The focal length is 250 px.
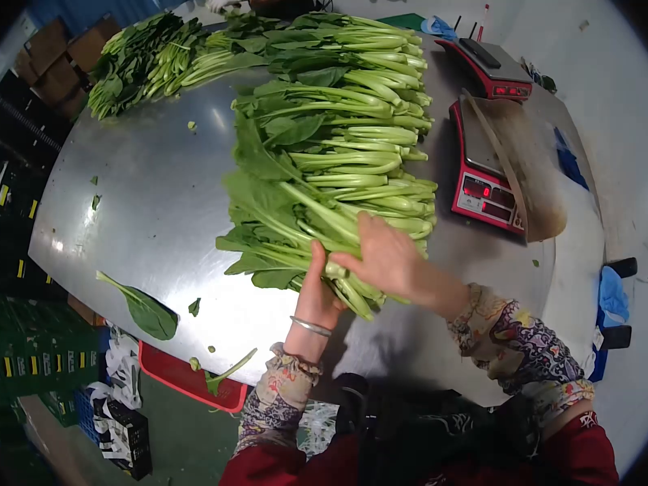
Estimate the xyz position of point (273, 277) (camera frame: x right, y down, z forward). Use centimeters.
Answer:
(-9.1, 6.3, 44.4)

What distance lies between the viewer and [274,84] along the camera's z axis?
1.237 ft

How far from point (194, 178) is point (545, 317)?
93.1 cm

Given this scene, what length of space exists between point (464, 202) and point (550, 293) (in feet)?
1.19

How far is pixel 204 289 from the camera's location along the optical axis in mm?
472

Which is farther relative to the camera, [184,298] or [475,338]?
[184,298]

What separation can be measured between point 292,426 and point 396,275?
26.0cm

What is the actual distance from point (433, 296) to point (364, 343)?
9.39 inches

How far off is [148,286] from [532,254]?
37.89 inches

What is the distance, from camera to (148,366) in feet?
2.82

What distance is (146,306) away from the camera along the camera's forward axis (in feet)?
1.50

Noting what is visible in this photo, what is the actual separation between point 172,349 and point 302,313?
1.214 ft

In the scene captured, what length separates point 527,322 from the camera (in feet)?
0.63

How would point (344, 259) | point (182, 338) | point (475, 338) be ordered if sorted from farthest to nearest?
point (182, 338) > point (344, 259) > point (475, 338)

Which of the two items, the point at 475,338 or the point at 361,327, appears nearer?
the point at 475,338

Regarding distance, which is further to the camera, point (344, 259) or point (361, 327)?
point (361, 327)

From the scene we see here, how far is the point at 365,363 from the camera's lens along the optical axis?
0.43 m

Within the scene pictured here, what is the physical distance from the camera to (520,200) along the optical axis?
0.34 metres

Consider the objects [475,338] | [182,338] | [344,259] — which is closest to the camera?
[475,338]

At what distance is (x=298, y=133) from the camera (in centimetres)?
34.2

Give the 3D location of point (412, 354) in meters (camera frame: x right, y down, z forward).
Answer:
(0.194, 0.242, 0.476)

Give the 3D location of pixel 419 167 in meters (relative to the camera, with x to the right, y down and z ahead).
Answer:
(0.231, -0.184, 0.554)

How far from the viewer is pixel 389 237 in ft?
0.97
